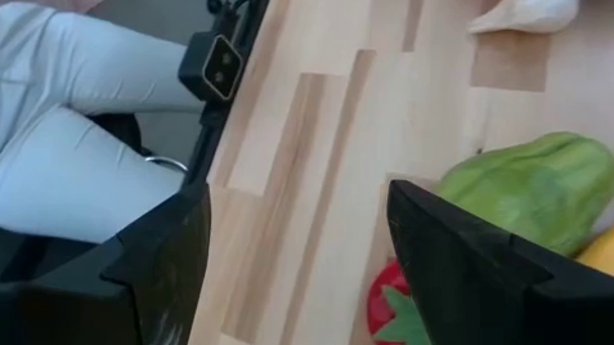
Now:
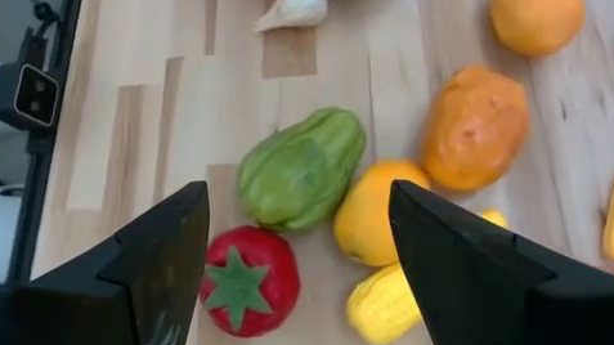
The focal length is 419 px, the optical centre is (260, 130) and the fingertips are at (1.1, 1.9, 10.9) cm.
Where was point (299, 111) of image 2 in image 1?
[515, 132]
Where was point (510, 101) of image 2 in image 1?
out of view
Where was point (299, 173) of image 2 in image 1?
[524, 205]
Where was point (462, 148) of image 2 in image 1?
out of view
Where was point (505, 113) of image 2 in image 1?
out of view
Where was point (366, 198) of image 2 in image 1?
out of view
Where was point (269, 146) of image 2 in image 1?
[483, 164]
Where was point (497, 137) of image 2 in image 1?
out of view
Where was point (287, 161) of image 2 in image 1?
[509, 187]
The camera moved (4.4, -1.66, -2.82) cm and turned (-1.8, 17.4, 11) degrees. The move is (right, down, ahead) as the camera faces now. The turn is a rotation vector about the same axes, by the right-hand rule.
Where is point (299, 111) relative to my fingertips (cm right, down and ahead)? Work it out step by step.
Same point in image 1: (515, 132)
Lens distortion: small
Without the rotation = (515, 132) rotated by (1.8, -17.4, -11) degrees = (360, 88)
Disparity in x = 360 - 299 = 61 px
Pixels from centre = 360 - 260 = 100 px
Depth = (focal length * move right - pixels from centre * move ahead) / disparity = (419 * 4.4 - 100 * (-2.82)) / 61 = (1843.6 - (-282)) / 61 = 2125.6 / 61 = 34.8 cm
Right of the camera = (x - centre x) * depth / focal length = (299 - 260) * 34.8 / 419 = 3.2 cm
Down from the camera = (y - centre y) * depth / focal length = (111 - 130) * 34.8 / 419 = -1.6 cm
From the fingertips = (right, down, depth) - fingertips = (3.2, -1.6, 34.8) - (1.1, 1.9, 10.9) = (2.1, -3.5, 23.9) cm
Between the fingers? no
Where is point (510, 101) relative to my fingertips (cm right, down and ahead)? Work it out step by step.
Same point in image 1: out of view, so can't triangulate
Depth by eye: about 26.4 cm
Right of the camera: about 15.9 cm
Down from the camera: about -1.9 cm
From the fingertips = (right, down, depth) - fingertips = (15.9, -1.9, 26.4) - (1.1, 1.9, 10.9) = (14.8, -3.8, 15.5) cm
Between the fingers? no
